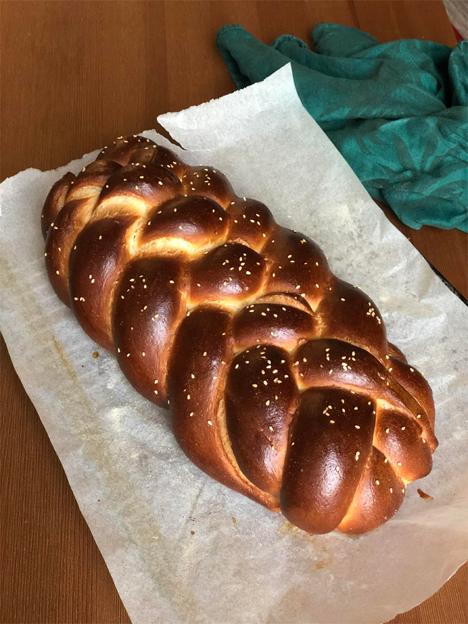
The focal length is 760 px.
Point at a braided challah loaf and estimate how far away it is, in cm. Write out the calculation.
Pixel: (240, 338)
Edges: (69, 172), (400, 499)
Span in the image = sqrt((400 - 69)**2 + (499 - 172)**2) = 465 px
Real span ~ 30.0 cm
Depth = focal length * real span / span in the image = 760 * 30.0 / 465 = 49.0 cm
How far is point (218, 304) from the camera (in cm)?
49.2
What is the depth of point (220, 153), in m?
0.651
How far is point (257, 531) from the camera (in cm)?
50.7
